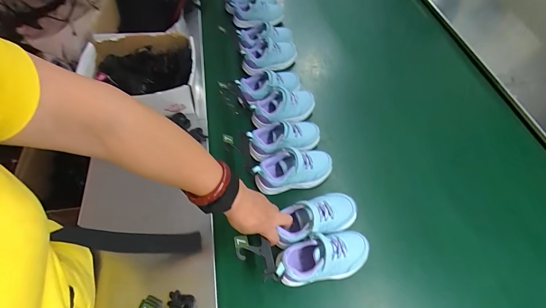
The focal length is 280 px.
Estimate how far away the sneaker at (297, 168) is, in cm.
57.2
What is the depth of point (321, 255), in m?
0.45
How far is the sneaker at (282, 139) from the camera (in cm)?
61.1
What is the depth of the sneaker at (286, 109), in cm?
65.4
